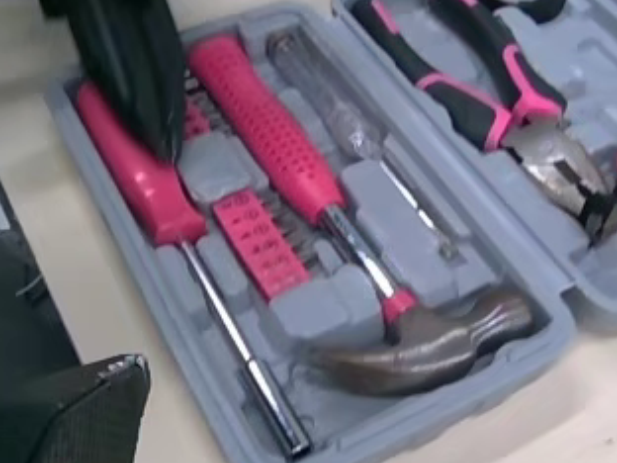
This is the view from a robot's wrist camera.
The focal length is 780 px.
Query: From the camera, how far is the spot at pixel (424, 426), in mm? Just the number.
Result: 226
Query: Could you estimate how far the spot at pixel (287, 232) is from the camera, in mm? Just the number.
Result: 279
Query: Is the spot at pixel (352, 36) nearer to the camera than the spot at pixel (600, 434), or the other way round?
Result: spot at pixel (600, 434)
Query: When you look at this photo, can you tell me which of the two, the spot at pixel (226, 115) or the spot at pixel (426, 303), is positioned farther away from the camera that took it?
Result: spot at pixel (226, 115)
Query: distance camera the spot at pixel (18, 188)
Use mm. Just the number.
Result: 304
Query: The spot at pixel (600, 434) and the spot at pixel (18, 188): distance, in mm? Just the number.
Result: 230
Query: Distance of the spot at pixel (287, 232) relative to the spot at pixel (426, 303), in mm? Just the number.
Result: 56
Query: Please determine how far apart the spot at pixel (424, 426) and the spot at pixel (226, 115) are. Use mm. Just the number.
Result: 154
